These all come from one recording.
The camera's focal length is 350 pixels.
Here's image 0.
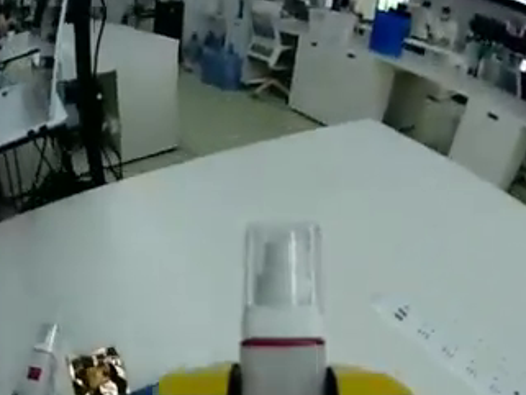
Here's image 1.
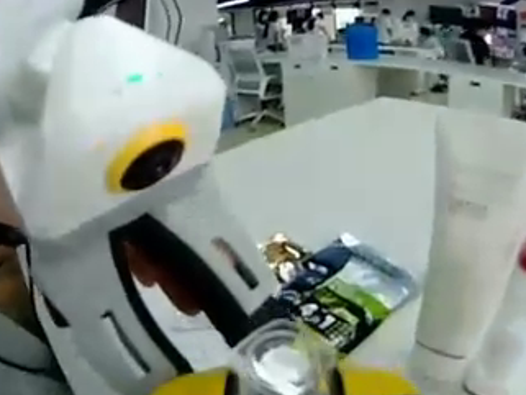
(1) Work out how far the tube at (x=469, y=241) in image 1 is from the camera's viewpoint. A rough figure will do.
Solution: Relative to the camera, the tube at (x=469, y=241) in image 1 sits at a depth of 16 centimetres.
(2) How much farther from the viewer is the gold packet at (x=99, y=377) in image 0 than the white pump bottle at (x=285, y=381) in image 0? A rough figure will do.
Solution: Seen from the camera, the gold packet at (x=99, y=377) in image 0 lies further off than the white pump bottle at (x=285, y=381) in image 0 by about 20 centimetres.
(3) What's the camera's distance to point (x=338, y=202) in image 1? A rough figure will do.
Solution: Point (x=338, y=202) in image 1 appears at a camera distance of 47 centimetres.
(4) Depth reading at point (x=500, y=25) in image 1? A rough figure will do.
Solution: The depth at point (x=500, y=25) in image 1 is 345 centimetres.
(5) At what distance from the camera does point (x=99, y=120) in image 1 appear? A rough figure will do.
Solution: In camera coordinates, point (x=99, y=120) in image 1 has a depth of 7 centimetres.
